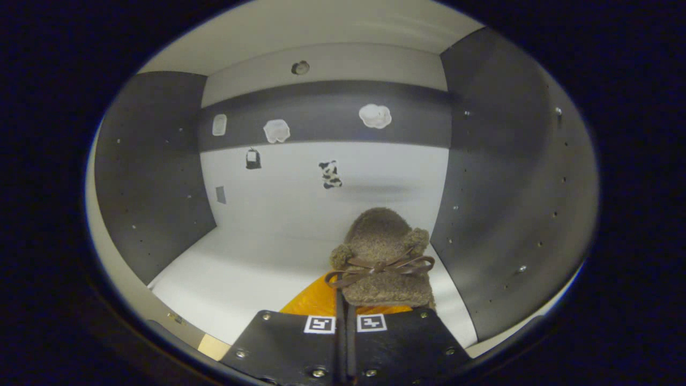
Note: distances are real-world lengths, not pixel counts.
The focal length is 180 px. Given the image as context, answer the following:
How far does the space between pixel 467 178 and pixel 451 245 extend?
0.414 feet

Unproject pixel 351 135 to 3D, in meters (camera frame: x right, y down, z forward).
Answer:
(0.011, -0.110, 0.257)

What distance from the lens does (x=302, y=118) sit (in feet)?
0.813

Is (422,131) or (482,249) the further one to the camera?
(422,131)

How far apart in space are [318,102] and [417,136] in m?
0.171

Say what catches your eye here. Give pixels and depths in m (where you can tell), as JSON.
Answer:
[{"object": "brown fuzzy shoe", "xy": [383, 249]}, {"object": "white shelf", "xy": [241, 267], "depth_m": 0.238}]

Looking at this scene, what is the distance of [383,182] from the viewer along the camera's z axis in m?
0.284

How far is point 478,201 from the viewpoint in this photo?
179mm

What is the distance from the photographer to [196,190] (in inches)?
10.80

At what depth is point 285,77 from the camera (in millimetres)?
216

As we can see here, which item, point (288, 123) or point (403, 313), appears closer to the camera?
point (403, 313)

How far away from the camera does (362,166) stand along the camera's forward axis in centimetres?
27.6

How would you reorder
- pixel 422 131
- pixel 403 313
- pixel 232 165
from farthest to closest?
1. pixel 232 165
2. pixel 422 131
3. pixel 403 313

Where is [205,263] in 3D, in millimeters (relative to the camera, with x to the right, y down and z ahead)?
(-261, 141, 223)

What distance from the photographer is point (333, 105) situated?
9.40 inches

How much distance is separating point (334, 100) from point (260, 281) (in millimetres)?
342

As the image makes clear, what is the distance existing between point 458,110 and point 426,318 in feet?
0.987

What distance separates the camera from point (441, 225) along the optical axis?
285mm
